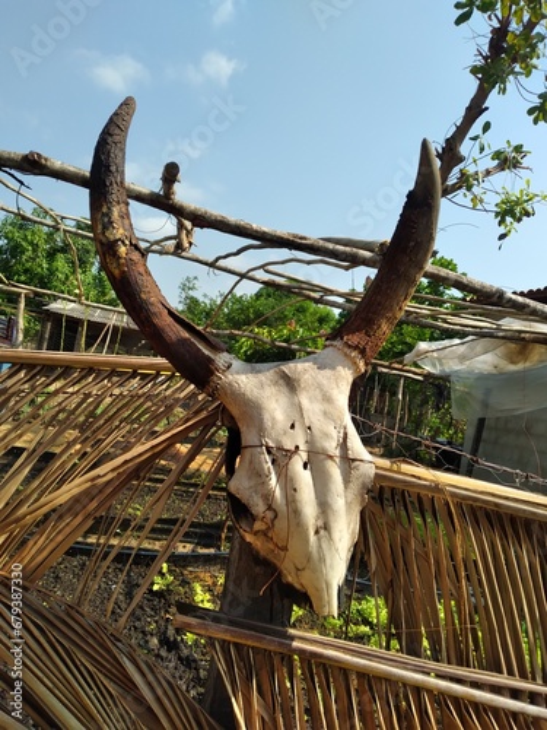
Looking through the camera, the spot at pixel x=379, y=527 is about 172.5 cm away.
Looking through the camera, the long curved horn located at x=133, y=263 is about 134.3 cm away.
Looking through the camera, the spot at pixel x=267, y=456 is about 137.2 cm away.
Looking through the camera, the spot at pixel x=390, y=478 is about 168.0 cm away.
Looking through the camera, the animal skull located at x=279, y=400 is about 140.7 cm away.
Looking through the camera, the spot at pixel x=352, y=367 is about 147.0 cm away.
